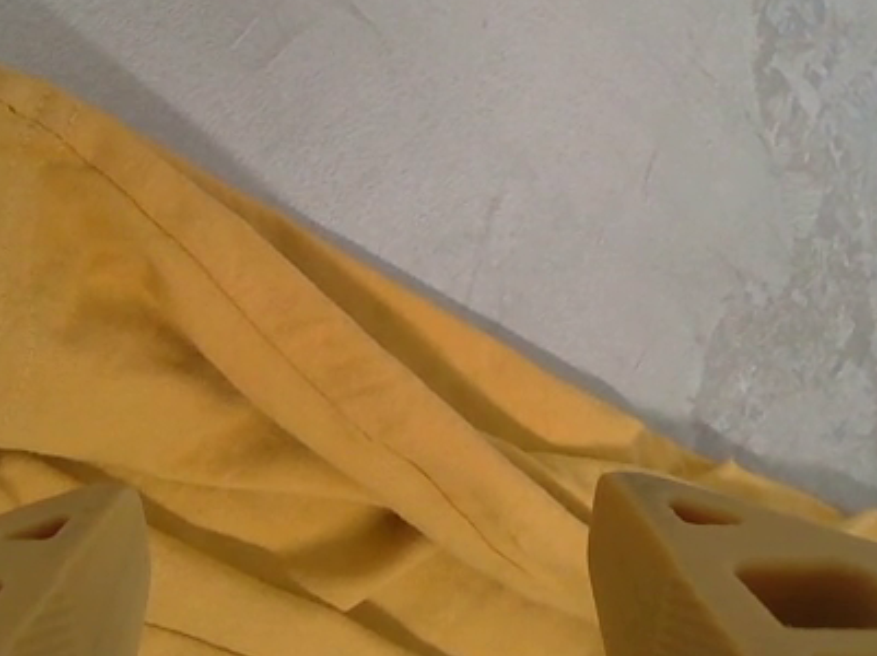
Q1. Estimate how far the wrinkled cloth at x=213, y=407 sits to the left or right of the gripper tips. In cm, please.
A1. left: 3.2

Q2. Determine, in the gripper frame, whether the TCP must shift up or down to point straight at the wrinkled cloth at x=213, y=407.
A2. down

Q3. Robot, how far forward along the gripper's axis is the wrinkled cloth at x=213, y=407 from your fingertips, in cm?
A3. 7.8

